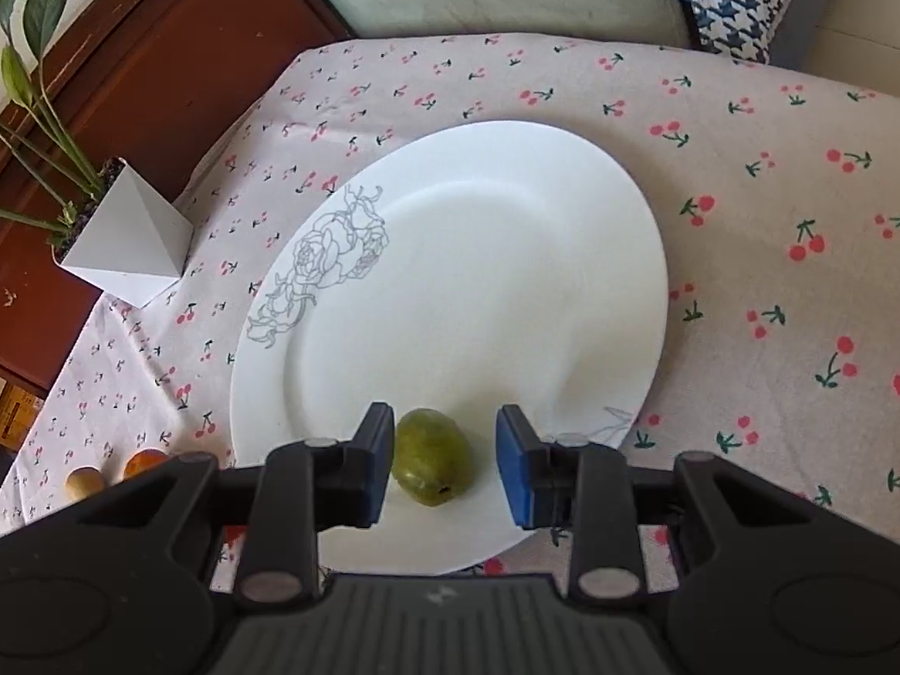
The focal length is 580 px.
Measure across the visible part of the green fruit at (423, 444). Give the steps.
Actual size: about 3.3 cm
Edges: (407, 412), (451, 499)
Size in the image = sqrt((451 - 407)^2 + (499 - 412)^2) = 97 px
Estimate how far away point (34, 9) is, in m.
0.31
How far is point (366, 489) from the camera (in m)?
0.10
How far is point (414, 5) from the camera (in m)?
0.43
